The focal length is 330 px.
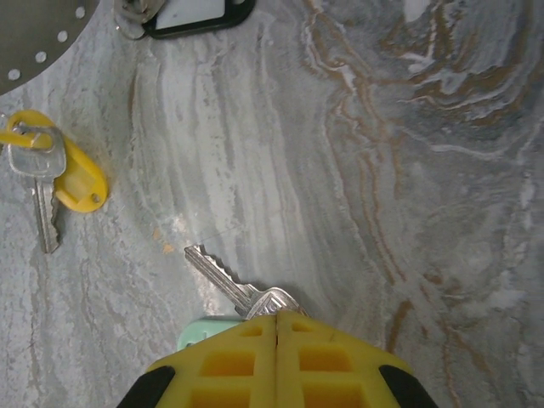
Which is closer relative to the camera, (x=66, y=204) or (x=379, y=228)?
(x=379, y=228)

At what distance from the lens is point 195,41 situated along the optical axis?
13.0 centimetres

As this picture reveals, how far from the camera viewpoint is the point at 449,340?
0.100 m

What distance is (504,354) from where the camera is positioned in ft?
0.316

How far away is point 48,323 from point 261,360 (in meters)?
0.118

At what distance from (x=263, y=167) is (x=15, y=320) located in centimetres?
12.7

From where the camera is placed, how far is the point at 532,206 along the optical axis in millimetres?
97

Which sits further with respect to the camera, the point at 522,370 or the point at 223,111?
the point at 223,111

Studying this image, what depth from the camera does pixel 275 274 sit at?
115mm

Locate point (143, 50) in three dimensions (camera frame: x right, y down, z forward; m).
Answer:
(-0.054, -0.064, 0.136)

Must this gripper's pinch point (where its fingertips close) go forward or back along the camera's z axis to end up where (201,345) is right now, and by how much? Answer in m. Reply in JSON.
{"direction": "back", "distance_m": 0.021}

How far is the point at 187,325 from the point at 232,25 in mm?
114

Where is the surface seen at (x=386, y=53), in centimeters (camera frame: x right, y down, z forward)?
(3.8, -5.1, 11.1)

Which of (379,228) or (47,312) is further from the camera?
(47,312)

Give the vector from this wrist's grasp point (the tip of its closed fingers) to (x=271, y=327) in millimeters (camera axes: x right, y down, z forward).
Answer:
(-1, -5, -12)

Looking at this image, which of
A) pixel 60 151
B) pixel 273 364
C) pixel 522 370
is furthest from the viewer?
pixel 60 151

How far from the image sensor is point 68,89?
5.69 inches

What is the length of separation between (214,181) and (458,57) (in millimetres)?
92

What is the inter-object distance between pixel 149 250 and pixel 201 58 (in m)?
0.078

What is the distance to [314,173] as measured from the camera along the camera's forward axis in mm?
114

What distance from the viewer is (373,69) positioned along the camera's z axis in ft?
0.367

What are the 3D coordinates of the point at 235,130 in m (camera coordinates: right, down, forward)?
(-0.014, -0.027, 0.123)

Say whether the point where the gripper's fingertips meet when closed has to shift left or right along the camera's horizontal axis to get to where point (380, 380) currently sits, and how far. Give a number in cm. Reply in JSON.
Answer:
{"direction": "right", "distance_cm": 1.8}

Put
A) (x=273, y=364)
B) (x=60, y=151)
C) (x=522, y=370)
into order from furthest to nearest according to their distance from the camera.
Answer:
(x=60, y=151), (x=522, y=370), (x=273, y=364)

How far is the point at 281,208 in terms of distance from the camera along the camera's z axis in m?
0.116

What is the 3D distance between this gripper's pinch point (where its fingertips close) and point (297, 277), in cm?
2.4
